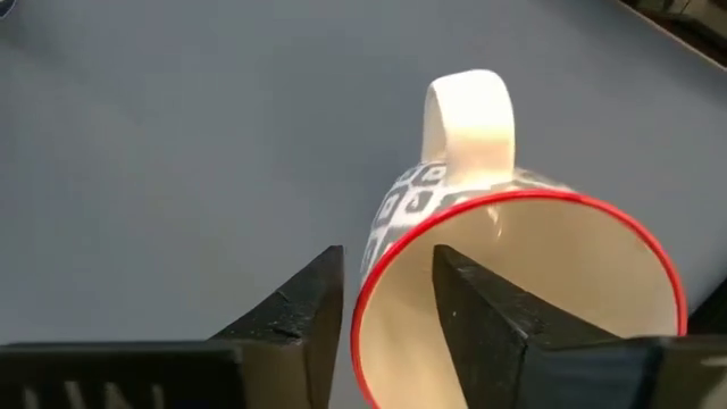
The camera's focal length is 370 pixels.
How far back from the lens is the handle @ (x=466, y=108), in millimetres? 105 millimetres
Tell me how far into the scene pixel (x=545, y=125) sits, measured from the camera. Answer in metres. 0.195 metres
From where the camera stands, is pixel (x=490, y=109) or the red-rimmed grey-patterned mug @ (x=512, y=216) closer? pixel (x=490, y=109)
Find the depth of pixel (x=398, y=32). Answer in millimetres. 186 millimetres
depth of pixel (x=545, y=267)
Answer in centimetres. 13.2 centimetres
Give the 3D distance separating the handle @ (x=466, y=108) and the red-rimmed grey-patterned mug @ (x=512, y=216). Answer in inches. 1.9 inches
